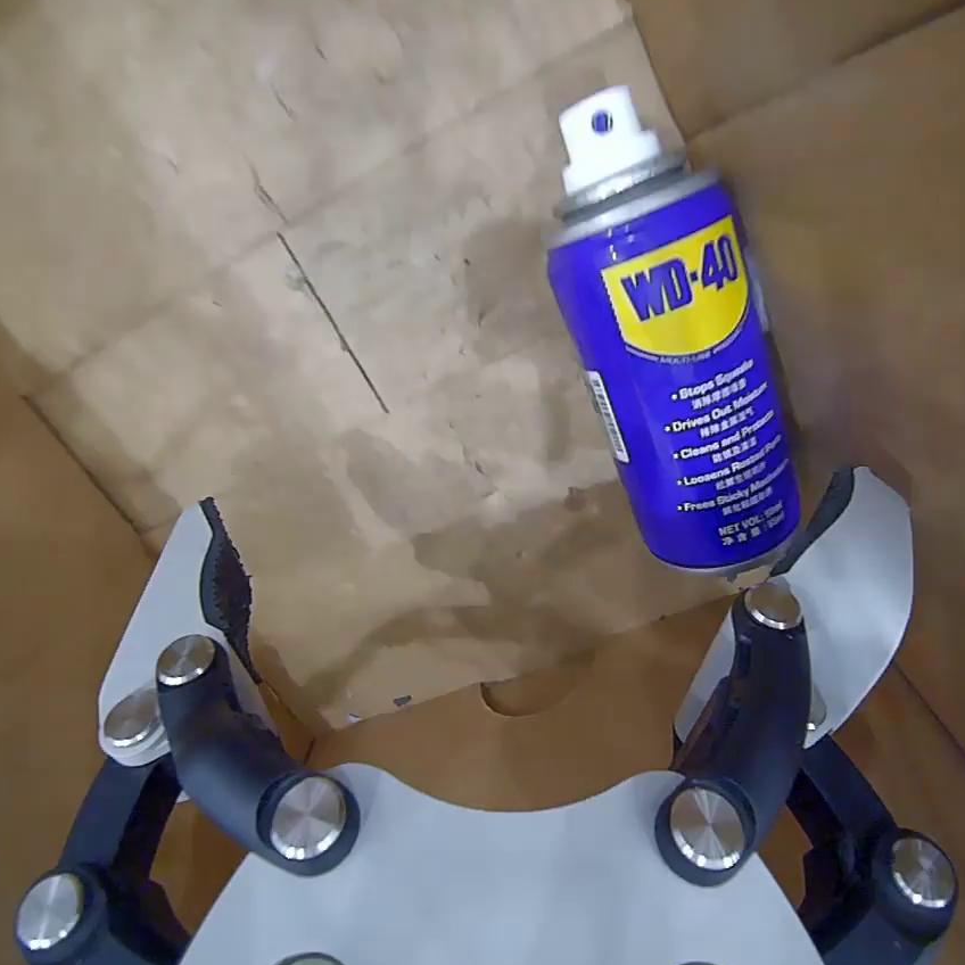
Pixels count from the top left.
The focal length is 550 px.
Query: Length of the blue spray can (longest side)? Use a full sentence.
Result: Tip to tip, the blue spray can measures about 12.7 cm.
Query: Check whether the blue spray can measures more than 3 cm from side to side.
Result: yes
